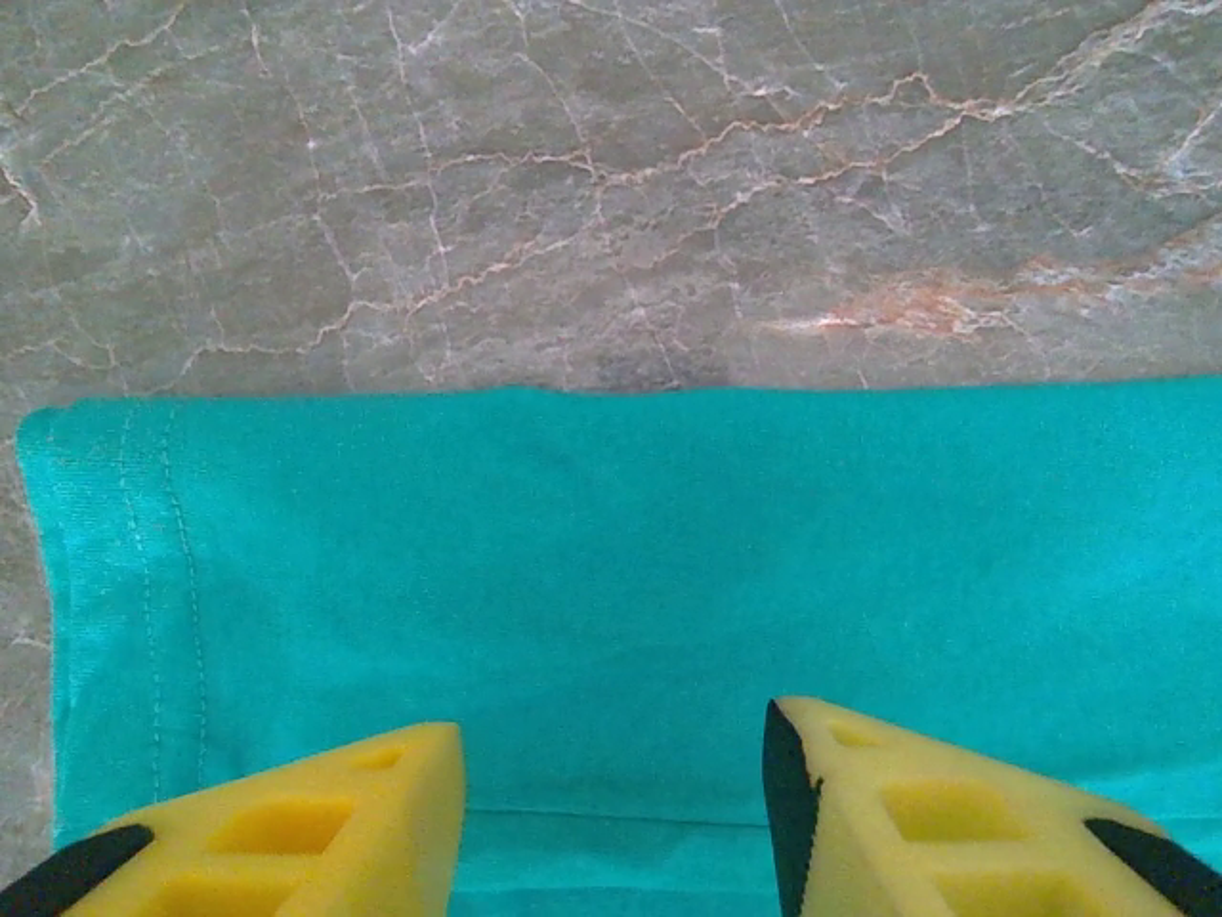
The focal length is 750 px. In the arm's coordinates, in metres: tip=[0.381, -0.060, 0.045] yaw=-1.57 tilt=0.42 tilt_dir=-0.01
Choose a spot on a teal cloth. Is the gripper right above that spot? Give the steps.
Teal cloth: at (592, 581)
Spot straight below the gripper: (612, 681)
Offset right in the picture ≈ -0.003 m
Offset up in the picture ≈ 0.016 m
Picture right, in the arm's axes = (cos(yaw), sin(yaw)) = (cos(-1.57), sin(-1.57)) = (0.001, -1.000)
Picture up, in the arm's axes = (-sin(yaw), cos(yaw)) = (1.000, 0.001)
Move = offset right × picture right + offset up × picture up = -0.003 × (0.001, -1.000) + 0.016 × (1.000, 0.001) = (0.016, 0.003) m
New position = tip + move = (0.381, -0.060) + (0.016, 0.003) = (0.397, -0.057) m
Length of the move = √(0.016² + 0.003²) = 0.016 m
Lined up (within 0.02 m)? 0.016 < 0.02, so yes
